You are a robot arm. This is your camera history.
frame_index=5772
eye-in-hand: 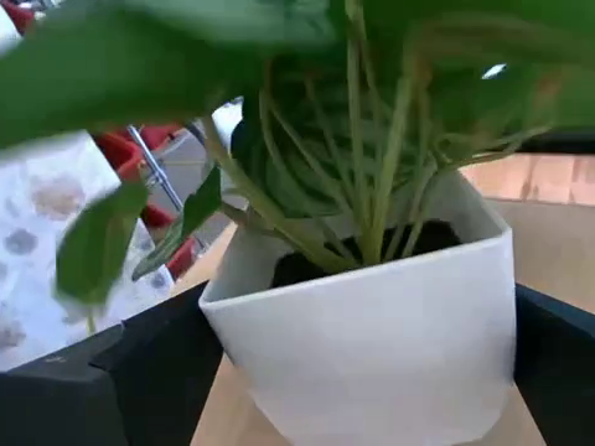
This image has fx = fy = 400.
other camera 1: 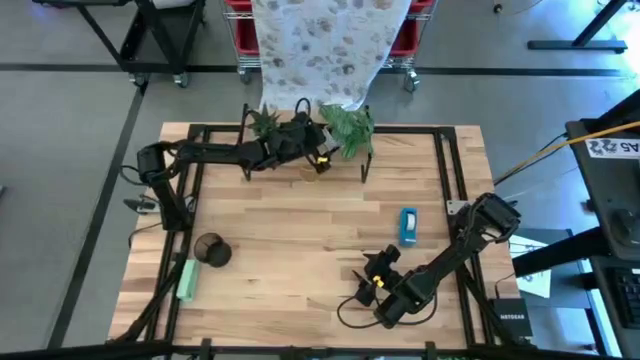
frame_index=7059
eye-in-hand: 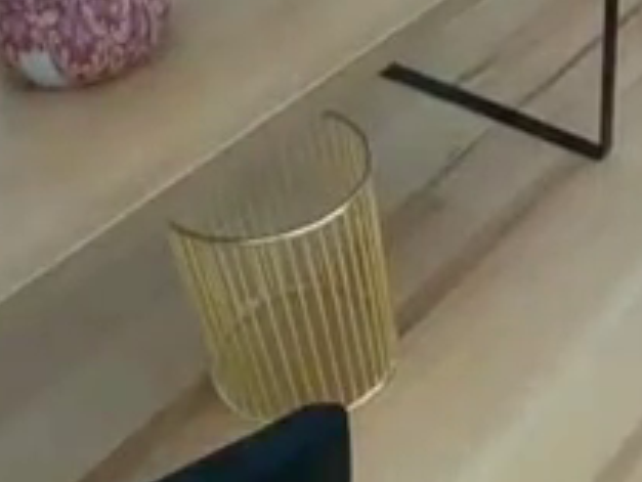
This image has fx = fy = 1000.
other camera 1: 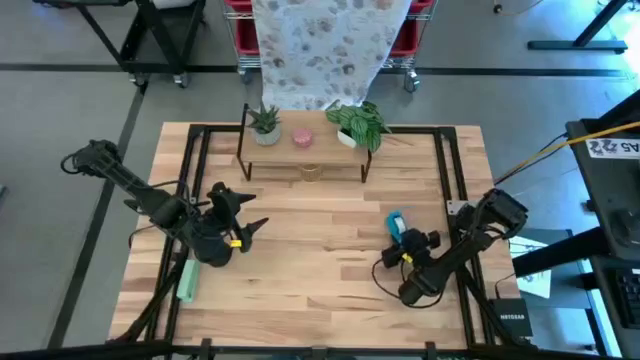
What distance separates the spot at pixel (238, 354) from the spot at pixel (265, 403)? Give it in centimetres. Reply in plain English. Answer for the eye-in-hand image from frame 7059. It comes to 2.9 centimetres.
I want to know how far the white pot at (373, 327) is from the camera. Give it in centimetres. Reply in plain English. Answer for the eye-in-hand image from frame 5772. The white pot at (373, 327) sits about 8.2 centimetres away.
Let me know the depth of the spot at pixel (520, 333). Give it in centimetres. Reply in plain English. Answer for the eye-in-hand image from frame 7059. Roughly 43.5 centimetres.
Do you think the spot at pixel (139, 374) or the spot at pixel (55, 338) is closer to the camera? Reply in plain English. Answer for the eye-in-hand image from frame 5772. Looks like the spot at pixel (139, 374).
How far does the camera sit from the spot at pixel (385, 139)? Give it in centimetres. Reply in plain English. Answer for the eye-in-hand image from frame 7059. The camera is 55.2 centimetres from the spot at pixel (385, 139).
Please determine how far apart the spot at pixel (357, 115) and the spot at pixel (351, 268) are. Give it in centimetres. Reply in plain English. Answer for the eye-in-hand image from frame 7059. Roughly 20.8 centimetres in a straight line.
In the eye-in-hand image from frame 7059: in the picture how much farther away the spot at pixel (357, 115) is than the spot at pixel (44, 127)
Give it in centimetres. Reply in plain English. That's about 24.2 centimetres.
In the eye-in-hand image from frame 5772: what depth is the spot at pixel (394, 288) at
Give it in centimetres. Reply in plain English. Maybe 7.7 centimetres.
